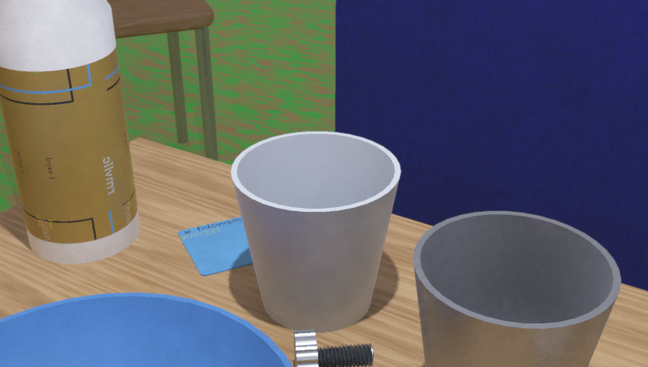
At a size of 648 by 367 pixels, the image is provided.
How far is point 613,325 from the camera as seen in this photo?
45.1cm

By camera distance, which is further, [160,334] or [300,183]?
[300,183]

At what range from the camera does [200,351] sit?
0.40 metres

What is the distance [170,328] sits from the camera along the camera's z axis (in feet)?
1.32

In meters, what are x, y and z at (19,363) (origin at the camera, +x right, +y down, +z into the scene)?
(-0.144, 0.085, 0.389)

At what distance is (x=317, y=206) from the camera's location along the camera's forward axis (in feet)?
1.58

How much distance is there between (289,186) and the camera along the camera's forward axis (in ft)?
1.56

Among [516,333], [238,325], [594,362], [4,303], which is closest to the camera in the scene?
[516,333]

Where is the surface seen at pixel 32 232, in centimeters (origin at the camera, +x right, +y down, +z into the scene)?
(-17.7, 3.0, 50.3)

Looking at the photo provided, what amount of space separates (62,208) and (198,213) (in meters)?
0.10

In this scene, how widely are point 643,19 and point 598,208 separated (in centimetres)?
19.8

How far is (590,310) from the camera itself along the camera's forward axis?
0.36 meters

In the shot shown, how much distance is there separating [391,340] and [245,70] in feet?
7.27

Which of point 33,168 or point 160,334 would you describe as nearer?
point 160,334

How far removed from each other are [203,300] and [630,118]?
0.49 m

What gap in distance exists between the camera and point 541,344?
1.040 feet

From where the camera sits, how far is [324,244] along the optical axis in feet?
1.33
